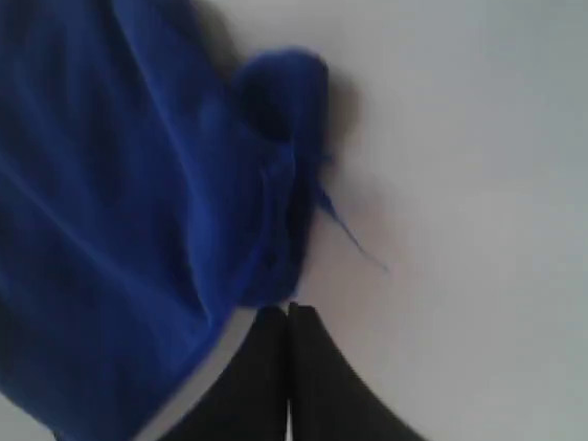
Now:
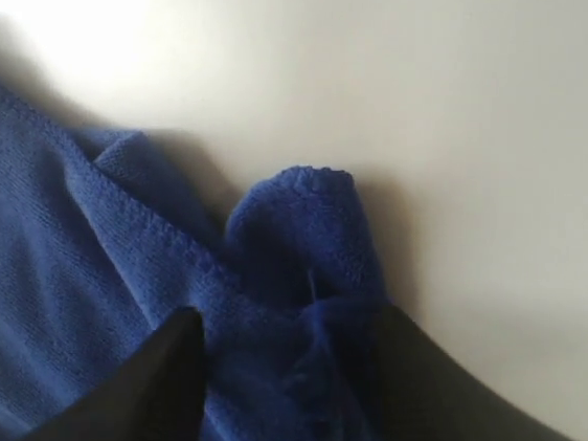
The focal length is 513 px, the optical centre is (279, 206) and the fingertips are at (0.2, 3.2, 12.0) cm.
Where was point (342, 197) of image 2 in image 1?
[318, 81]
